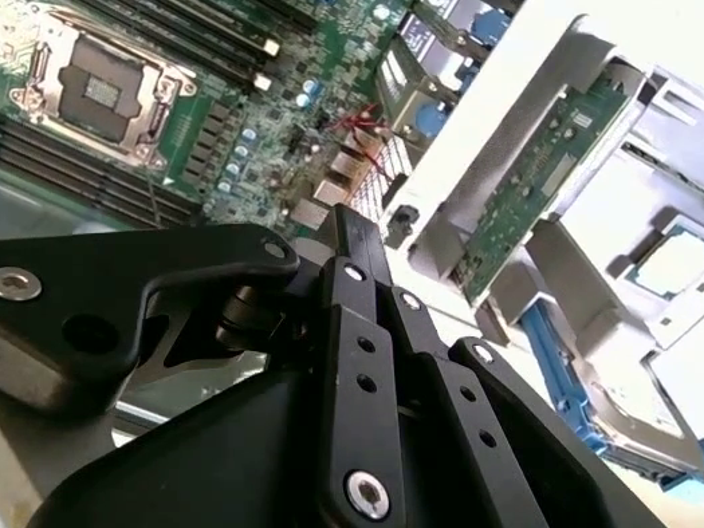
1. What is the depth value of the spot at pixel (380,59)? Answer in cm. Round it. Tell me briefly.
31 cm or so.
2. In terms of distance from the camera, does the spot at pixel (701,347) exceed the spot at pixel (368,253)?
yes
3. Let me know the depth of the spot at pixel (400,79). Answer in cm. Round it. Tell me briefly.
Maybe 25 cm.
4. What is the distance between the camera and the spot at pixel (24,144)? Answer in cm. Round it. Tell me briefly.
Somewhere near 33 cm.
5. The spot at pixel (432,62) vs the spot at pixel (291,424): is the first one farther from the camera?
yes
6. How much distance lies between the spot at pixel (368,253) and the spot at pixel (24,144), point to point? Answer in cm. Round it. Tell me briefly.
Roughly 30 cm in a straight line.
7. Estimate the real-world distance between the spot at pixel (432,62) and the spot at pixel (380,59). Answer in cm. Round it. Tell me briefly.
Roughly 3 cm.
